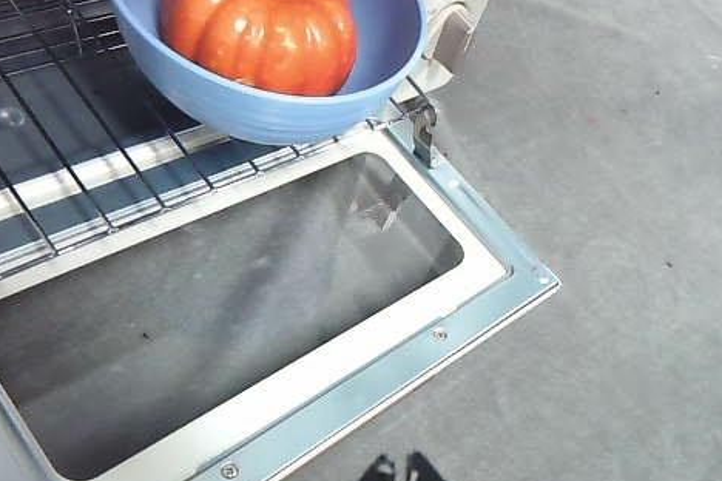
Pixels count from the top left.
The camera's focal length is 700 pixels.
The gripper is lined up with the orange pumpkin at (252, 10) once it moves 0.06 metres to the left and 0.09 metres up.
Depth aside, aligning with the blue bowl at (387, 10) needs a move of 0.01 metres to the left and 0.09 metres up.
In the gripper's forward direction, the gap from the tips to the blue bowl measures 0.25 metres.
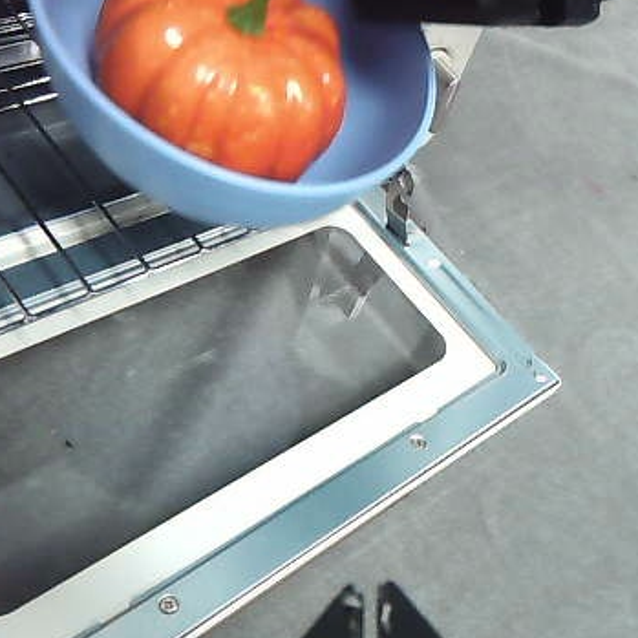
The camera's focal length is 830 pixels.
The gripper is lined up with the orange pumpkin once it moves 0.05 metres to the left and 0.08 metres up.
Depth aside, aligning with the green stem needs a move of 0.04 metres to the left and 0.10 metres up.
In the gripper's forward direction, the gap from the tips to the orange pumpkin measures 0.16 metres.
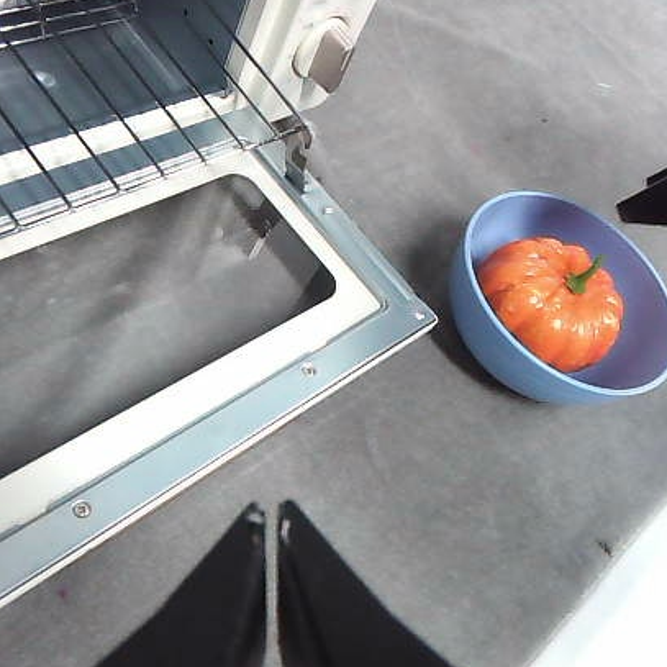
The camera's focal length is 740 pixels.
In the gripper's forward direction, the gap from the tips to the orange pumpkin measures 0.28 metres.
